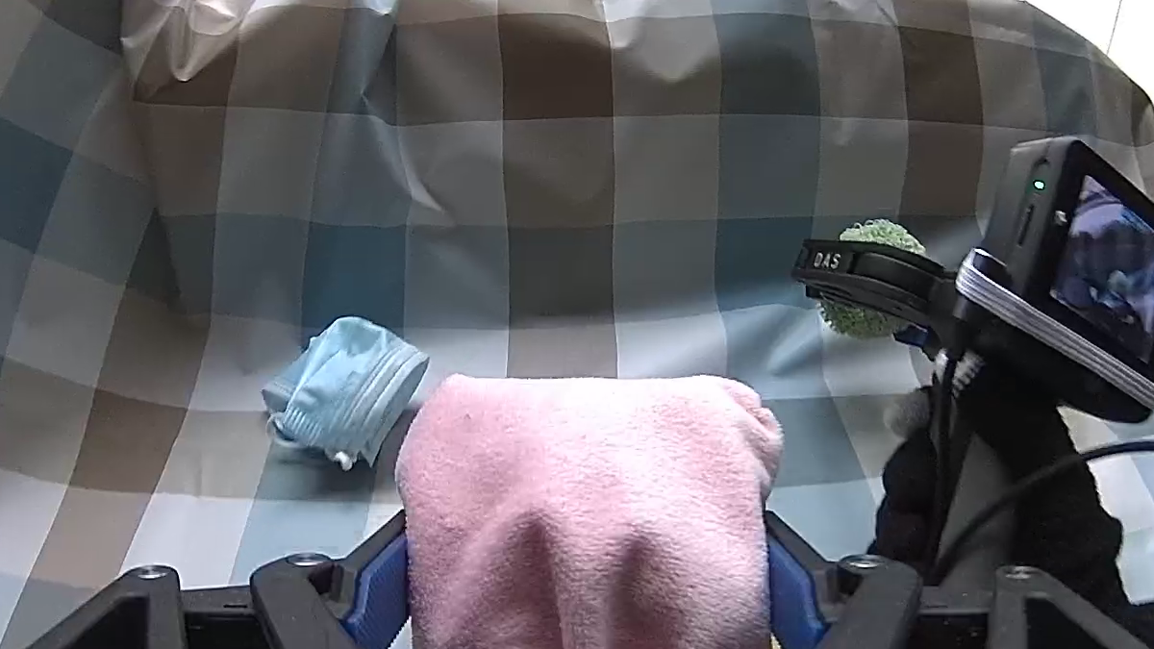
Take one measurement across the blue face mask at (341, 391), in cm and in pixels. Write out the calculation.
Real size: about 7.4 cm
Opposite edges: (302, 450), (384, 327)
Apparent size = sqrt((384 - 302)^2 + (450 - 327)^2) = 148 px
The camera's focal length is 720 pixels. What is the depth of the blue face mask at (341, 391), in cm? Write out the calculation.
Distance from the camera = focal length * real size / apparent size = 720 * 7.4 / 148 = 36.0 cm
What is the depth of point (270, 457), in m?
0.35
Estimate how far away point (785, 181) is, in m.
0.42
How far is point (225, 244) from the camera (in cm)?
38.2
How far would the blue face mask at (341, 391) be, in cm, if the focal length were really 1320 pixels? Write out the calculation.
Distance from the camera = focal length * real size / apparent size = 1320 * 7.4 / 148 = 66.0 cm
